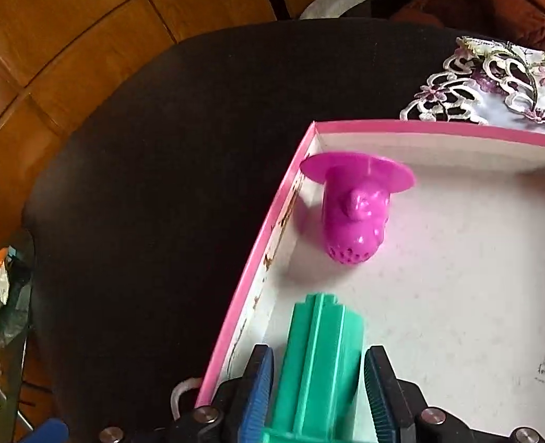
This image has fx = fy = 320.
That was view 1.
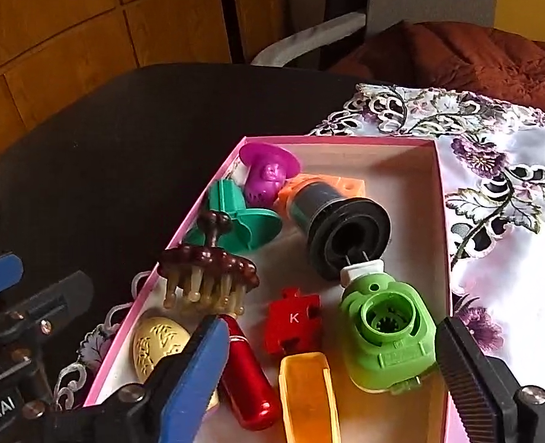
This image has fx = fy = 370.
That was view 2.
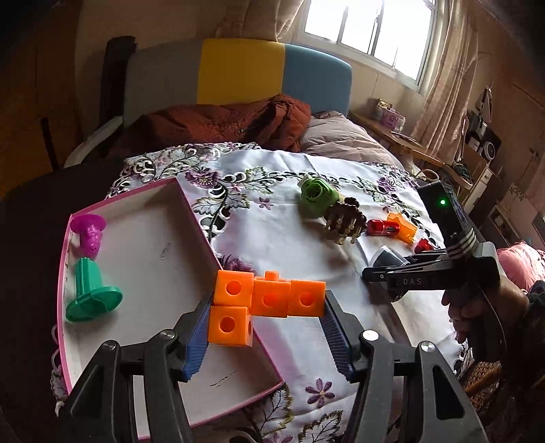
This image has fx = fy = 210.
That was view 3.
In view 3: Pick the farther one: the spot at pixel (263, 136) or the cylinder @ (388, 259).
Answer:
The spot at pixel (263, 136) is the more distant one.
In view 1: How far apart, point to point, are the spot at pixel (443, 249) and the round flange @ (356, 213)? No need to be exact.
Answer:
Close to 50 mm.
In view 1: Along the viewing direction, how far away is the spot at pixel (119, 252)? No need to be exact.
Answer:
Around 250 mm.
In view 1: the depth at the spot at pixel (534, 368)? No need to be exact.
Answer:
Approximately 89 mm.
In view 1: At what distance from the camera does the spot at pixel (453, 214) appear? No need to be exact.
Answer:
It's about 147 mm away.
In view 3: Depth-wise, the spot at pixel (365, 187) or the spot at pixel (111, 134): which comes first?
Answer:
That would be the spot at pixel (365, 187).
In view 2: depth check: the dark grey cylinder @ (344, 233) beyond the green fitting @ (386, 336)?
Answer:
Yep.
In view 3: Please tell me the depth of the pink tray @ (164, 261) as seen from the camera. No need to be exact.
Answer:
Roughly 218 mm.
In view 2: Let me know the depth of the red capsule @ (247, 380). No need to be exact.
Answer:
Its depth is about 173 mm.
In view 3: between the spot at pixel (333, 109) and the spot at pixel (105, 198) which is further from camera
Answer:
The spot at pixel (333, 109) lies farther out.
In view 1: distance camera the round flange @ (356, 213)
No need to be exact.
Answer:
Close to 133 mm.
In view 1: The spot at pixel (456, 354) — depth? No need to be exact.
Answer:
About 109 mm.
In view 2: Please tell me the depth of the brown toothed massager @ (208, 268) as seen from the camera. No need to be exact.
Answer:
Approximately 200 mm.
